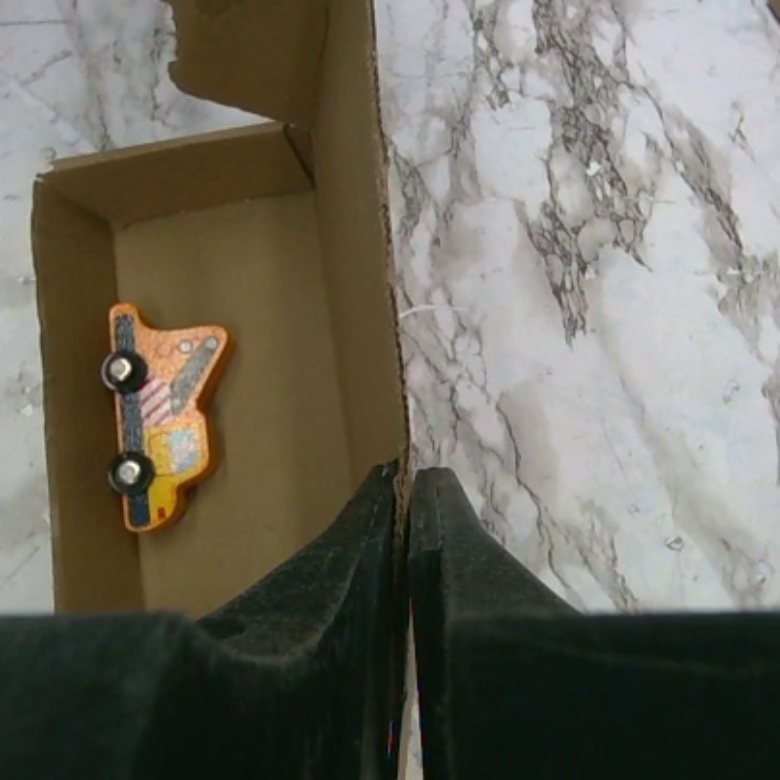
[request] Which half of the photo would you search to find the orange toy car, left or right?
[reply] left
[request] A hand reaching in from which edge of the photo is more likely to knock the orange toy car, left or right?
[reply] left
